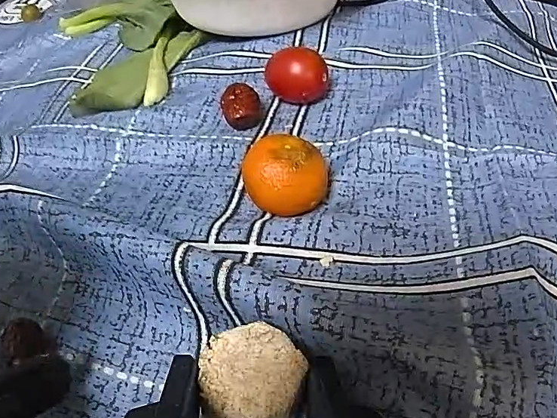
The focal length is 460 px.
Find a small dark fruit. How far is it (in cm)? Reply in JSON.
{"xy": [239, 100], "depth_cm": 21.4}
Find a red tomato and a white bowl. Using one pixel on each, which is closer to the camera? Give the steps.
Red tomato: at (298, 73), depth ≈ 21.2 cm
White bowl: at (255, 4), depth ≈ 24.3 cm
Compare the depths: 21.2 < 24.3
Answer: red tomato
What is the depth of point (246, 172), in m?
0.172
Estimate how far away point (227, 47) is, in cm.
27.4
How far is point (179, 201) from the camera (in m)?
0.196
